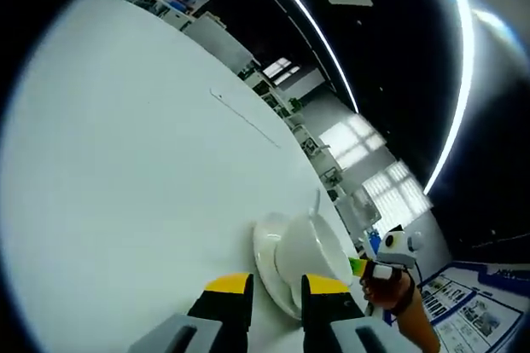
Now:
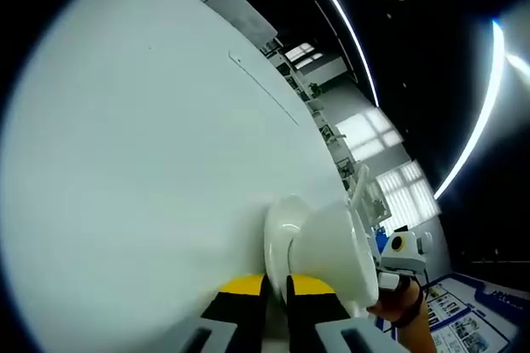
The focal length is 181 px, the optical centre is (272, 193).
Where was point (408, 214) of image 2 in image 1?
[400, 213]
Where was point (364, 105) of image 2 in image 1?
[344, 113]
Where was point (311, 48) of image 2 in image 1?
[288, 62]
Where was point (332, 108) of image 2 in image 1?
[313, 120]
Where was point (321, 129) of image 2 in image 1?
[304, 143]
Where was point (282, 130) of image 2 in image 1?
[263, 155]
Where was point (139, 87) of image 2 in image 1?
[148, 140]
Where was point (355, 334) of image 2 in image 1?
on the gripper
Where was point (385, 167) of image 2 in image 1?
[371, 171]
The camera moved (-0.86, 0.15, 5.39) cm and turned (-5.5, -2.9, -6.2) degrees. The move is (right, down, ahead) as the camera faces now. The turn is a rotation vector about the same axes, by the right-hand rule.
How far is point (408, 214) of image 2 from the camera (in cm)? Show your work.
Match in image 1: (400, 213)
Lens distortion: too large to triangulate
Estimated depth ≈ 353.6 cm
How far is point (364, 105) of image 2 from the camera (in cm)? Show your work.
Match in image 1: (344, 113)
Lens distortion: too large to triangulate
Estimated depth ≈ 493.6 cm
